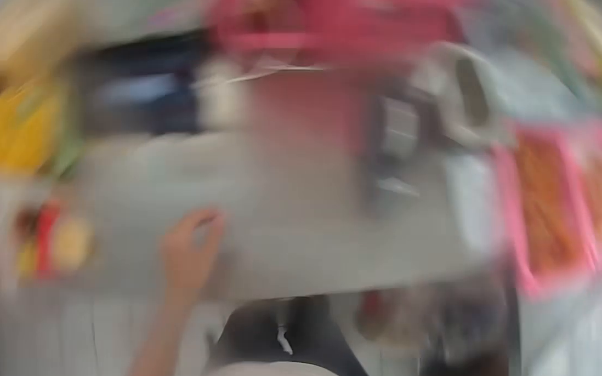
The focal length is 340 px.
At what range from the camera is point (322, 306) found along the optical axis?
1202 mm

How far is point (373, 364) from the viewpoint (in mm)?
1160

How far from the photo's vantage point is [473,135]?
1.436 ft

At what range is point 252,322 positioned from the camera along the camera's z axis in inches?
45.47

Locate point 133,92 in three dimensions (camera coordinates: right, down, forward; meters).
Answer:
(-0.285, -0.161, 0.506)

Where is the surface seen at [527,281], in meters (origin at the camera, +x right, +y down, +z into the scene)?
(0.367, 0.150, 0.442)

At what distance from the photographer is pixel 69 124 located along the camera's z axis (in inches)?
19.08

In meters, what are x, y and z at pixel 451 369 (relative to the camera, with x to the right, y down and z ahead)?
(0.453, 0.547, 0.837)

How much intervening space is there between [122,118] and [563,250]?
2.604 ft

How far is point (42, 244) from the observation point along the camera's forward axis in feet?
1.327

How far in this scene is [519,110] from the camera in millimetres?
473

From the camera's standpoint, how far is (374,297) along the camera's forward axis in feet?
2.437

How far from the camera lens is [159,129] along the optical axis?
0.513 meters

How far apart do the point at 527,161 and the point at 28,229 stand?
0.834 metres
